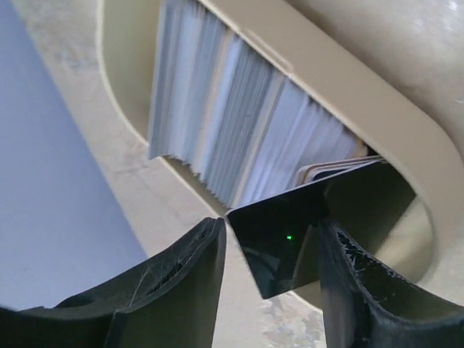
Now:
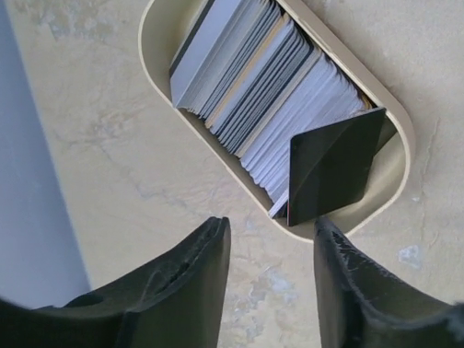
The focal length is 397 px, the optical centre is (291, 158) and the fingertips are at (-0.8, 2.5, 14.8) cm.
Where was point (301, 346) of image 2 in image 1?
out of view
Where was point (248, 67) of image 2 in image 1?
[210, 101]
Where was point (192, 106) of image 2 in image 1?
[171, 151]
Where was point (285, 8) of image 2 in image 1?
[225, 20]
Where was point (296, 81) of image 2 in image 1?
[267, 114]
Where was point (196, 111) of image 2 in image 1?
[178, 157]
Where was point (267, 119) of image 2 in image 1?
[248, 164]
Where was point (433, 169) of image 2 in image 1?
out of view
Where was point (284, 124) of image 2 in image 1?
[267, 171]
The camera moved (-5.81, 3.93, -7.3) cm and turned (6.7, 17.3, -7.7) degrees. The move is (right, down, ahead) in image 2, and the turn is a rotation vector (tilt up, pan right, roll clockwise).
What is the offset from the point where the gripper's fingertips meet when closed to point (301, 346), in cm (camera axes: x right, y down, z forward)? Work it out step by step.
In image 1: out of view, so can't triangulate
Estimated depth ≈ 32.7 cm
Right of the camera = (x - centre x) · depth / focal length = (301 - 291) · 32.7 / 397 = 0.8 cm
Down from the camera = (y - centre y) · depth / focal length = (346 - 158) · 32.7 / 397 = 15.5 cm
Offset = (right, down, depth) - fingertips = (0.8, 15.5, 32.7) - (-0.8, 2.5, 14.8) = (1.6, 13.0, 17.9) cm
Between the fingers? no
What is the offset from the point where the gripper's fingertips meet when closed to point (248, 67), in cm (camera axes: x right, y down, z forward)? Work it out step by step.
In image 1: (210, 101)
Lens distortion: small
Without the rotation = (210, 101) rotated by (-6.7, -17.3, 7.7) degrees = (81, 124)
Parallax in x = 81 - 248 = -167 px
Pixels from centre = 81 - 291 = -210 px
Depth = (focal length · move right - pixels from centre · move ahead) / parallax = (397 · (-5.81) - (-210) · (-7.3)) / (-167) = (-2306.57 - 1533) / (-167) = -3839.57 / (-167) = 23.0 cm
Right of the camera = (x - centre x) · depth / focal length = (248 - 291) · 23.0 / 397 = -2.5 cm
Down from the camera = (y - centre y) · depth / focal length = (67 - 158) · 23.0 / 397 = -5.3 cm
Offset = (right, down, depth) - fingertips = (-2.5, -5.3, 23.0) - (-0.8, 2.5, 14.8) = (-1.7, -7.8, 8.2) cm
Between the fingers? no
